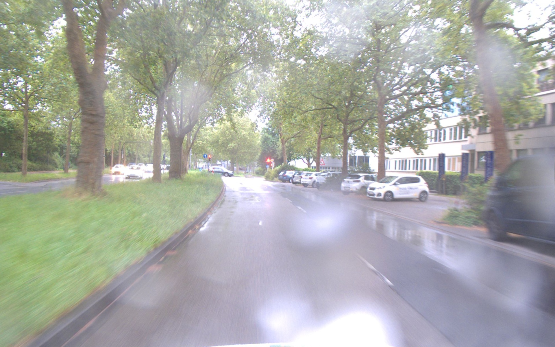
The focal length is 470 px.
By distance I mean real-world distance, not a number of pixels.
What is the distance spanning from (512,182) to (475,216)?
138 inches

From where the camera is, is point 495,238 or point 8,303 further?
point 495,238

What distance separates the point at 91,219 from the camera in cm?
833

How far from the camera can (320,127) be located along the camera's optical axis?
4879cm

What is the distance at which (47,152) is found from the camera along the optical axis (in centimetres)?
6673

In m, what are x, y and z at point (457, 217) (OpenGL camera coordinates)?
(5.42, -1.38, -14.44)

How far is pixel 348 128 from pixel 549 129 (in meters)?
17.3

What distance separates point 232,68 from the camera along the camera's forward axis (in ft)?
126

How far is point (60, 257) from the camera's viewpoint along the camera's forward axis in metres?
5.73

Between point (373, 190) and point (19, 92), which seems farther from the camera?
point (19, 92)

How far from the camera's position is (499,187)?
36.8ft

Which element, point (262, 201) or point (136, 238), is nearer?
point (136, 238)

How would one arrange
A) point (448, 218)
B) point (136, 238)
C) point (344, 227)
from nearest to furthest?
point (136, 238) → point (344, 227) → point (448, 218)

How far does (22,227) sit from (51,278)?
3.30 m

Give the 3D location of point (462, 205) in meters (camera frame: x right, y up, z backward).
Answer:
(5.81, -1.07, -15.03)

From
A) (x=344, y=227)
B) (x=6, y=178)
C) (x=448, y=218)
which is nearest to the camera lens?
(x=344, y=227)

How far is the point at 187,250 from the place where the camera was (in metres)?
8.80

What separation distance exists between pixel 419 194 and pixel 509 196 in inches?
649

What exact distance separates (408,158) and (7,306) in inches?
2081

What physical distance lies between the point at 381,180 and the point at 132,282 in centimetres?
2183

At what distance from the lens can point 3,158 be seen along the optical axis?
5062 cm

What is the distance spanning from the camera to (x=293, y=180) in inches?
2150

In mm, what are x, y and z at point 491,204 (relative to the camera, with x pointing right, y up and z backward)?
(5129, -773, -11412)
